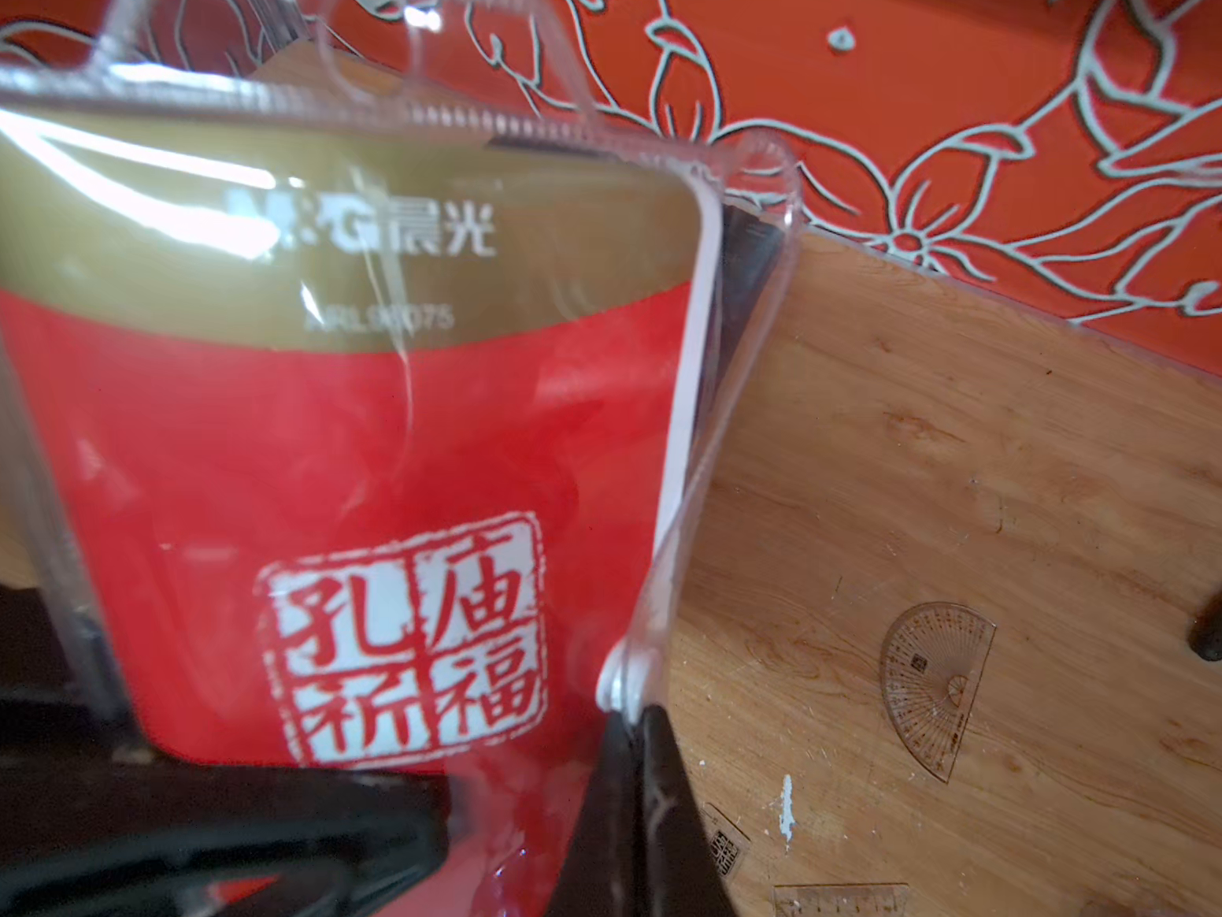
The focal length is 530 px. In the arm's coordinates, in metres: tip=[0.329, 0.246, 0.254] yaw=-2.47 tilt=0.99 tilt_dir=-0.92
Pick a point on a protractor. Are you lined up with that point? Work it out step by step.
Protractor: pixel (935, 650)
Where the gripper would land, going straight down: (627, 759)
Offset right in the picture: about 0.193 m
Offset up in the picture: about 0.058 m
Picture right, in the arm's axes = (cos(yaw), sin(yaw)) = (cos(-2.47), sin(-2.47)) = (-0.783, -0.622)
Picture up, in the arm's axes = (-sin(yaw), cos(yaw)) = (0.622, -0.783)
Move = offset right * picture right + offset up * picture up = 0.193 * (-0.783, -0.622) + 0.058 * (0.622, -0.783) = (-0.115, -0.165) m
Target = tip + move = (0.329, 0.246) + (-0.115, -0.165) = (0.214, 0.081) m
Length of the move = sqrt((-0.115)^2 + (-0.165)^2) = 0.201 m
Lined up (within 0.02 m)? 0.201 >= 0.02, so no
